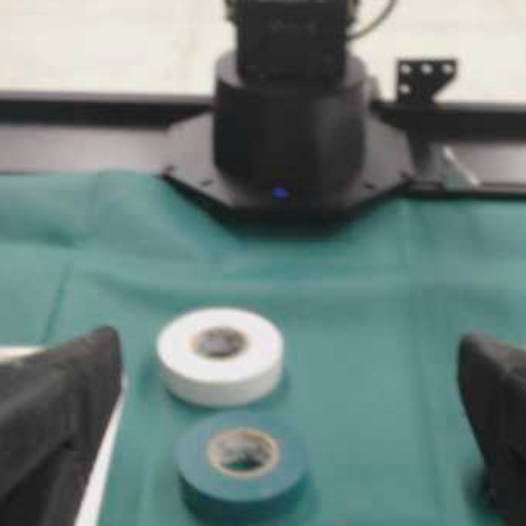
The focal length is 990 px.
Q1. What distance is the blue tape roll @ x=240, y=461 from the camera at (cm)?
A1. 54.8 cm

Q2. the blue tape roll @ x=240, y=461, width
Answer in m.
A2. 0.067 m

